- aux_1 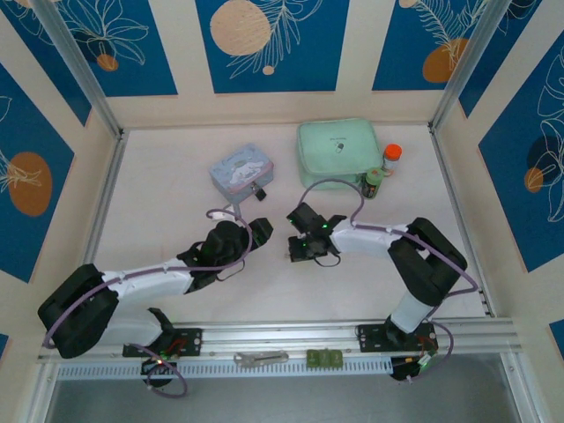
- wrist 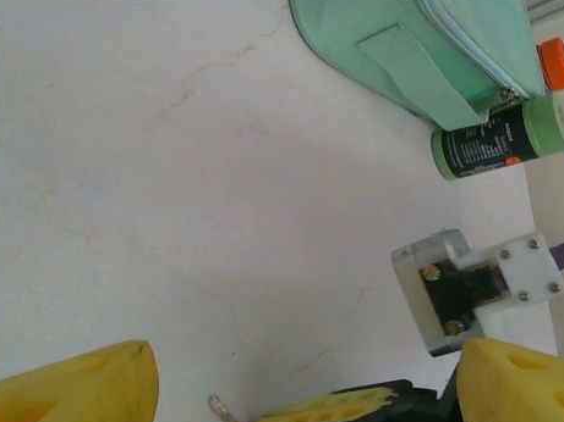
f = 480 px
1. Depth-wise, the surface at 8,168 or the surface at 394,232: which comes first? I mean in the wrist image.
The surface at 8,168 is in front.
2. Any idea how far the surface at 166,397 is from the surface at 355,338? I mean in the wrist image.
About 5.3 in, straight-line.
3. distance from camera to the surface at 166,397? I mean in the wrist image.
Estimated at 7.8 in.
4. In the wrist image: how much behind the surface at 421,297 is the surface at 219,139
By about 3.2 in.
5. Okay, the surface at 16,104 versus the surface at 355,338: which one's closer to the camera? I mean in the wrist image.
The surface at 16,104.
